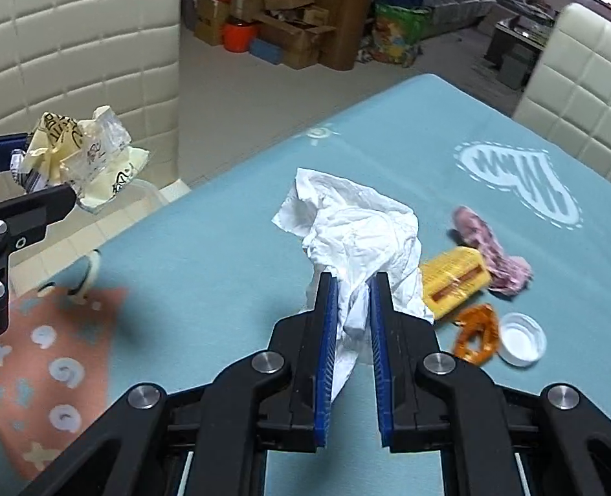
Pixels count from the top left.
<question>More than 300 mm between the camera and pixel column 308, row 182? (Y/N)</question>
<answer>N.</answer>
<question>Measure how much further back pixel column 371, row 22 is relative to pixel column 235, row 213.</question>
<answer>Close to 1966 mm.</answer>
<question>I want to know how far pixel column 171, row 118 is from the camera.</question>
<answer>About 631 mm from the camera.</answer>
